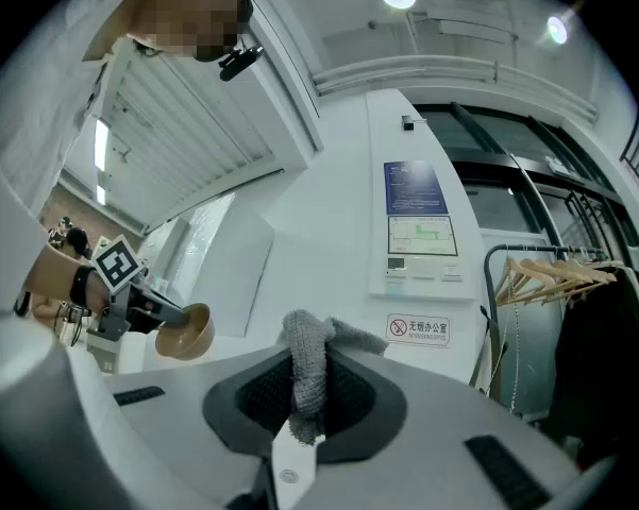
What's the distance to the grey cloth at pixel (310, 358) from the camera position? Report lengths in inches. Around 3.1 inches.
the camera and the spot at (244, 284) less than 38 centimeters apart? no
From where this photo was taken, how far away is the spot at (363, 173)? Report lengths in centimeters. I'd say 105.6 centimeters.
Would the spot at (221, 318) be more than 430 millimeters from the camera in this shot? yes
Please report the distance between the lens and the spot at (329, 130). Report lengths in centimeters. Looks like 169.3 centimeters.
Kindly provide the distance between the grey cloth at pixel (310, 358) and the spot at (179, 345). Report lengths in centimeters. Best guess: 29.8 centimeters.
